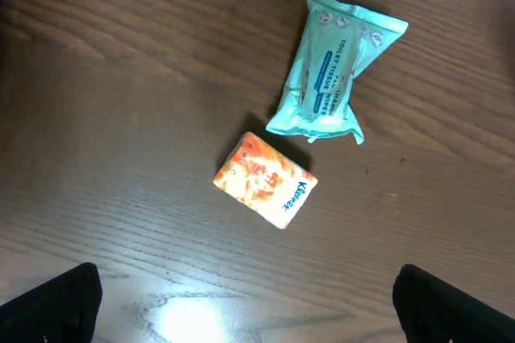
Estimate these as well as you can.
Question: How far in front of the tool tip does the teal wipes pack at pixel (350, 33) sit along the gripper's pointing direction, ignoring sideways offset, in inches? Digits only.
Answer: 7.7

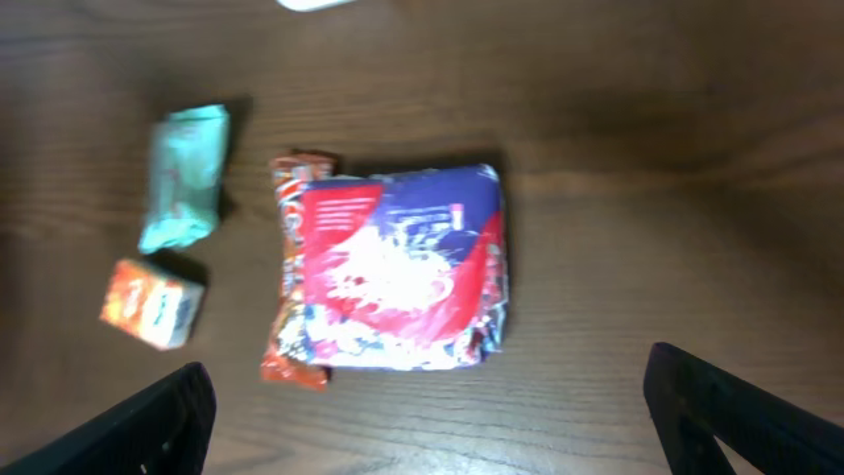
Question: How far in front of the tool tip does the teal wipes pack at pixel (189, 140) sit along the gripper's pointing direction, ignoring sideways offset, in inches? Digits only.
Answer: 10.2

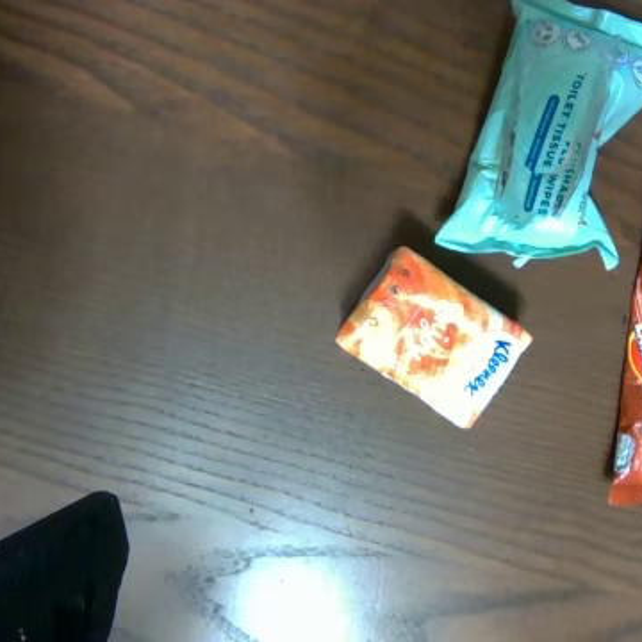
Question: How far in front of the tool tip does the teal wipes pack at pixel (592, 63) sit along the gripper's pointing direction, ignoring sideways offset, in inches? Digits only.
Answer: 7.7

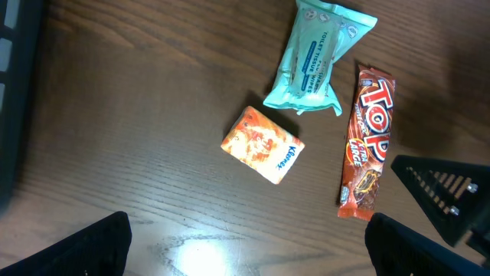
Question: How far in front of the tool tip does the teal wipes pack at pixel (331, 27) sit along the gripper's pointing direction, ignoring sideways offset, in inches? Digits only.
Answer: 7.7

